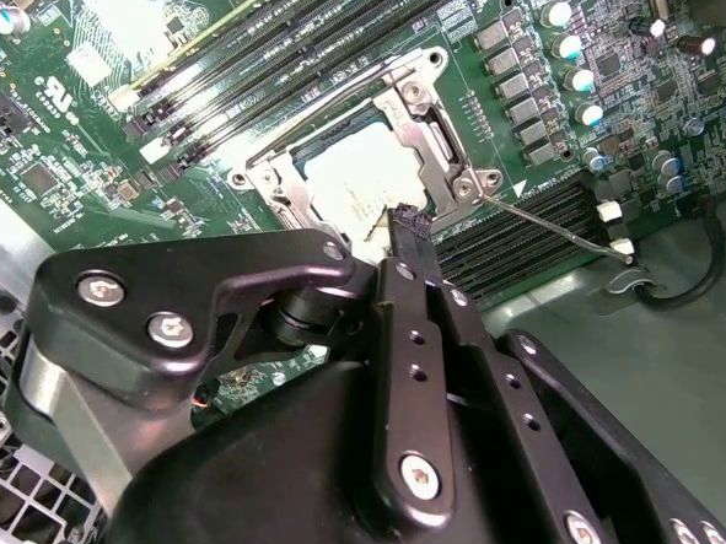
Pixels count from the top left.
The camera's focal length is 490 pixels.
depth at the spot at (666, 200)	8.6 inches.
depth at the spot at (268, 248)	4.0 inches.
depth at the spot at (689, 319)	7.3 inches.
depth at the spot at (347, 108)	7.5 inches.
depth at the spot at (22, 491)	8.8 inches.
depth at the spot at (407, 188)	8.0 inches.
the spot at (659, 205) distance from lens	8.6 inches.
